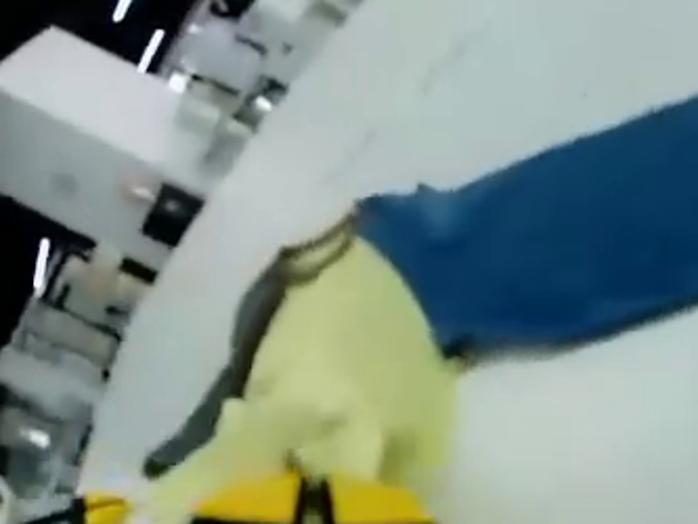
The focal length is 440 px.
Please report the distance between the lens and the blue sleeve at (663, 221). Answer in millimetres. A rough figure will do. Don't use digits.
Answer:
one hundred seventy-three millimetres
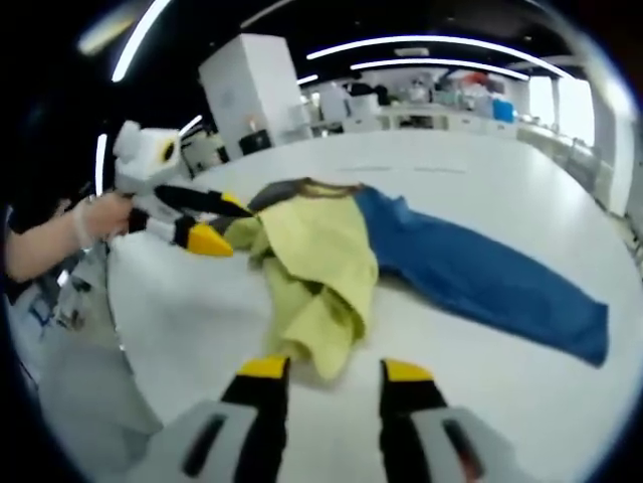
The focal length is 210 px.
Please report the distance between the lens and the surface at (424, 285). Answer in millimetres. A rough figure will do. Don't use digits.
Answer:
one hundred eighty-four millimetres
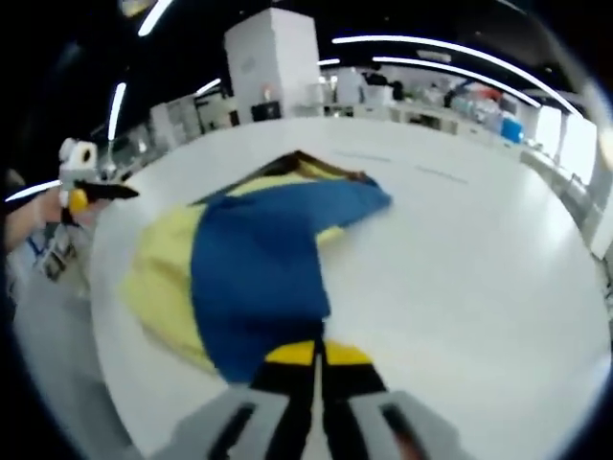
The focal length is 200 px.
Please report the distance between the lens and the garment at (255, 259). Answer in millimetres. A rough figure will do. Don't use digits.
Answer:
one hundred forty-eight millimetres
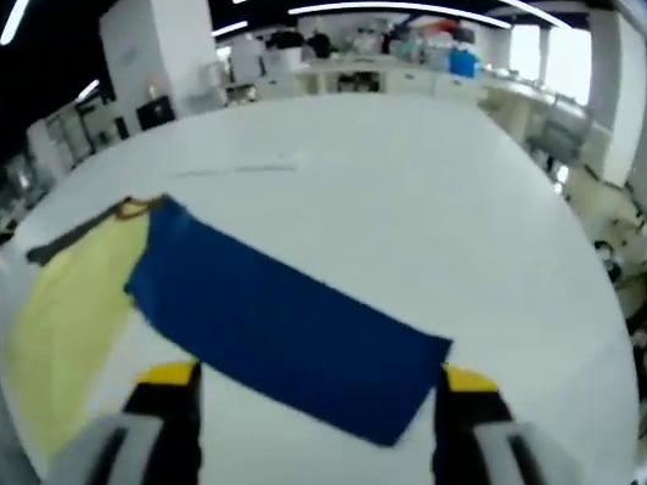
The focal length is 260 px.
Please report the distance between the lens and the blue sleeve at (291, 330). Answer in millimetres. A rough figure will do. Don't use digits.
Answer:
one hundred eighty-nine millimetres
